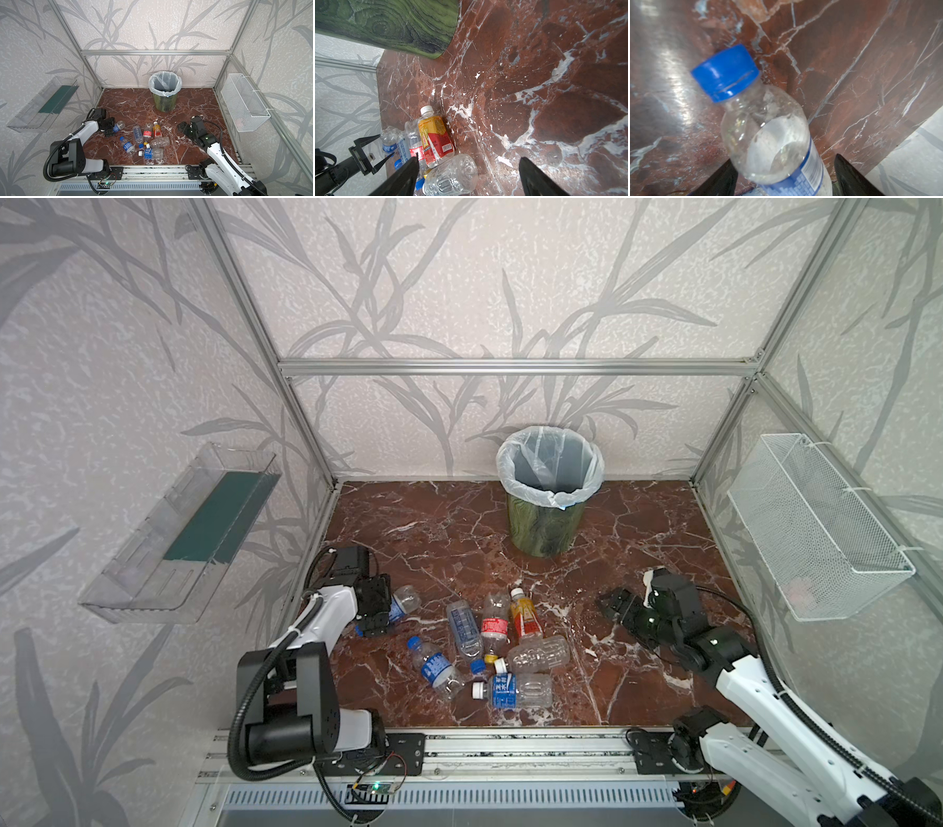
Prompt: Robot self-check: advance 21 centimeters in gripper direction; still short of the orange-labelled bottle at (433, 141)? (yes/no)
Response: no

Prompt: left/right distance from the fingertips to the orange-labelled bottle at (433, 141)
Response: 7.2 centimeters to the left

